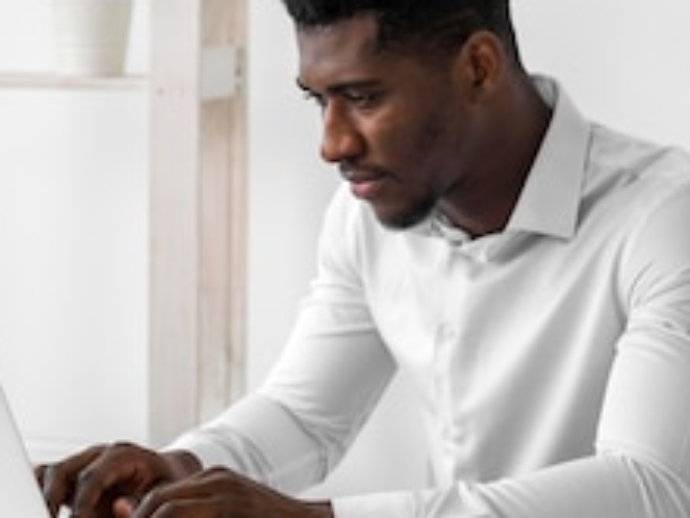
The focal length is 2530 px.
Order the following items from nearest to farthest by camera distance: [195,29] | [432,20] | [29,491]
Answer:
[29,491] → [432,20] → [195,29]

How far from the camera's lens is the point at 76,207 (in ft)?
12.5

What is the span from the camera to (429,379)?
2526mm

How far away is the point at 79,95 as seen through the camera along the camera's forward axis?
377 cm

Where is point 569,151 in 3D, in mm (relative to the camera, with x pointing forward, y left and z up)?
(2417, -214, 103)

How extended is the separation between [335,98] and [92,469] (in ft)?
1.47

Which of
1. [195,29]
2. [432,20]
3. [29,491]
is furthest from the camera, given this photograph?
[195,29]

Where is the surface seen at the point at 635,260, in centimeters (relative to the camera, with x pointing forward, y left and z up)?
(234, -27, 0)

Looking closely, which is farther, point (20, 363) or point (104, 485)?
point (20, 363)

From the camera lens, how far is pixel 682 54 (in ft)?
11.2

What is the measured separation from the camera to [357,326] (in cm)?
261

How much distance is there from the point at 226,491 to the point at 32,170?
1.83 m

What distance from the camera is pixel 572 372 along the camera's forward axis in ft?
7.91

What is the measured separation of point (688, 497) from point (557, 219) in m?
0.34

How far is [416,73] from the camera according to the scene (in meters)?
2.39

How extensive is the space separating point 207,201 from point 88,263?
0.31 meters

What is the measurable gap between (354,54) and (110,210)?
4.77 feet

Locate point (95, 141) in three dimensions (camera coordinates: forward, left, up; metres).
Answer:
(3.78, 0.37, 0.18)

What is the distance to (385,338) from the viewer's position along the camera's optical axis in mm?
2591

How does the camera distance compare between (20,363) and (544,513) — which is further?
(20,363)

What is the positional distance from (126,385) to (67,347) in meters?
0.11

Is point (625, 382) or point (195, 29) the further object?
point (195, 29)

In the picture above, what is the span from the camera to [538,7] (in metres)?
3.49
